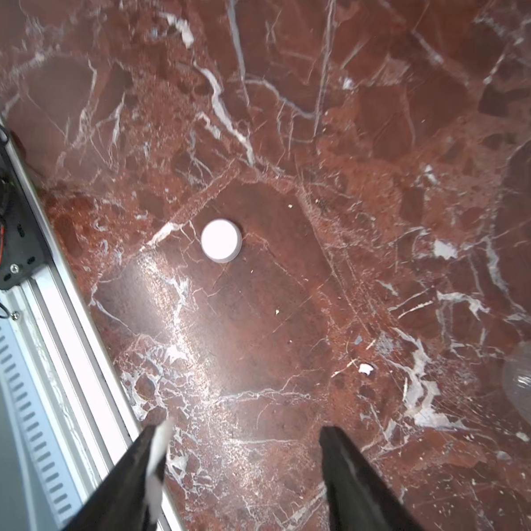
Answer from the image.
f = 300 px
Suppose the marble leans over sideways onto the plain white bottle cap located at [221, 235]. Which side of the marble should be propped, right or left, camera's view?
Left
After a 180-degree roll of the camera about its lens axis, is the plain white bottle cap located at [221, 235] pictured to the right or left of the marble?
Right
